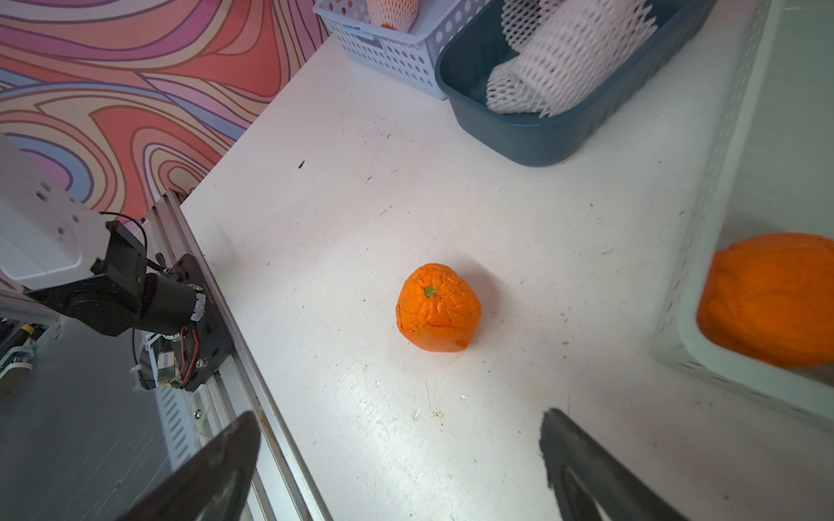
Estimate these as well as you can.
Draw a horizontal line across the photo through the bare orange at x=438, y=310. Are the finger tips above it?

no

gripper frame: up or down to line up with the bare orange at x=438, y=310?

down

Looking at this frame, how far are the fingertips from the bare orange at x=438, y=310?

around 11.5 cm

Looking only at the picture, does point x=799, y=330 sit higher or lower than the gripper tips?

higher

